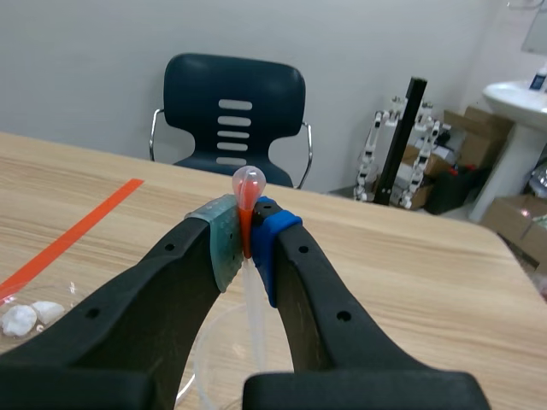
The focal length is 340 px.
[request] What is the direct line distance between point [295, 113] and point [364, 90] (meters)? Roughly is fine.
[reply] ~0.72m
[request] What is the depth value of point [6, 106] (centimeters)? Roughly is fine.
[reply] It's roughly 102cm from the lens.
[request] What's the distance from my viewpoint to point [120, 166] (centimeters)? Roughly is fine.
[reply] 52cm.
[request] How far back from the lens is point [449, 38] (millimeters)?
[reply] Roughly 1643mm from the viewpoint.
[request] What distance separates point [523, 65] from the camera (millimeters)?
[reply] About 1841mm.
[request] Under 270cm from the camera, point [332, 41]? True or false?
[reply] True.
